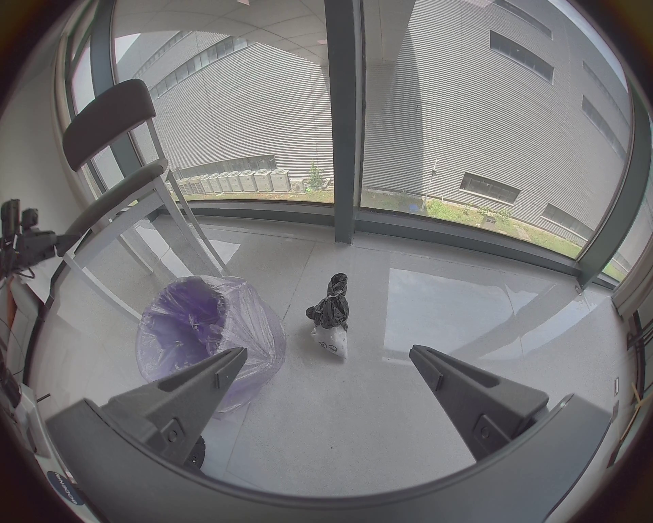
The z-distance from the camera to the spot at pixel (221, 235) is 0.756 m.
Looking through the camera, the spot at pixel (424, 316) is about 0.448 m away.
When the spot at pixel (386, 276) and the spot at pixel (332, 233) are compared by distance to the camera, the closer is the spot at pixel (386, 276).
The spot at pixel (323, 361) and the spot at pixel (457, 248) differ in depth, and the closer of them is the spot at pixel (323, 361).
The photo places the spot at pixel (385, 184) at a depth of 0.610 m.
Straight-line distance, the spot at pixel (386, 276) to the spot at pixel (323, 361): 0.310 m.
